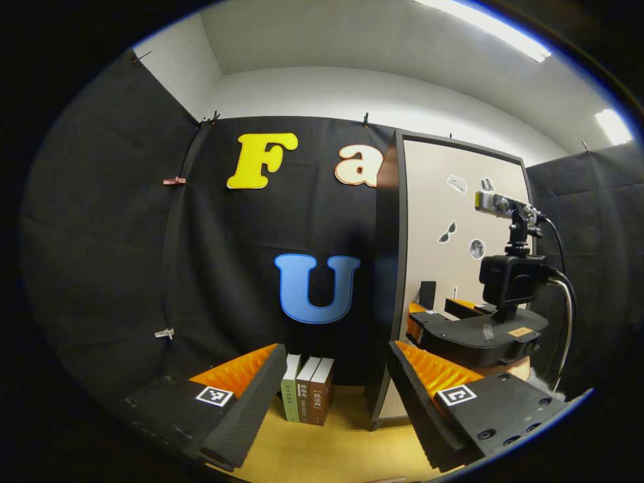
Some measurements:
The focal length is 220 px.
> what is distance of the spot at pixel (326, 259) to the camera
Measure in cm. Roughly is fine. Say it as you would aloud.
Eighty-four centimetres.
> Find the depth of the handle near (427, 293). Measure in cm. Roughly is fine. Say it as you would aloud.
Thirty-eight centimetres.
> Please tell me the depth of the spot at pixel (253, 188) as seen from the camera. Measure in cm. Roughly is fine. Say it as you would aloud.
Eighty-four centimetres.
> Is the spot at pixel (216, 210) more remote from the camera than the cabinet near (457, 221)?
Yes.
